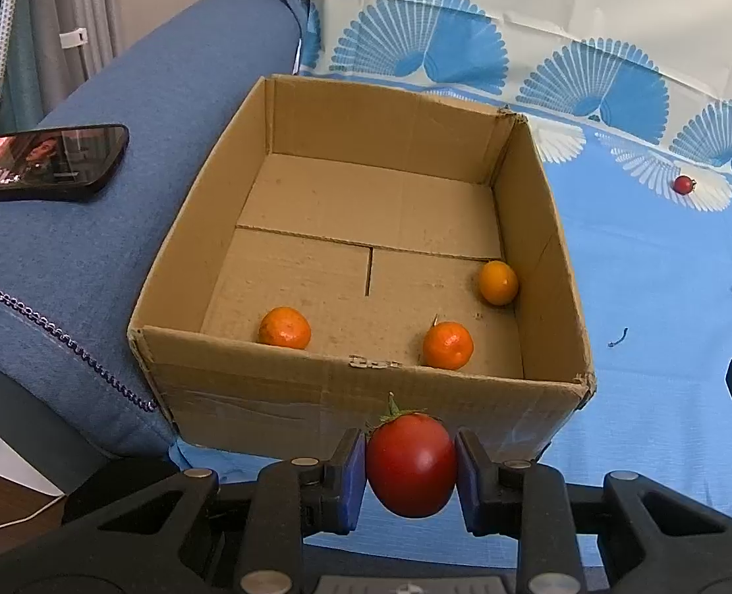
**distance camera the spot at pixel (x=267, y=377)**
27.8 cm.

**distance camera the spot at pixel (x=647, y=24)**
59.5 cm.

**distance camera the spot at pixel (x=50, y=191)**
28.2 cm.

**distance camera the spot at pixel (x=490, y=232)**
49.9 cm.

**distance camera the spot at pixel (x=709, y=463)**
36.4 cm.

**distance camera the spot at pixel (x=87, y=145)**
31.0 cm.

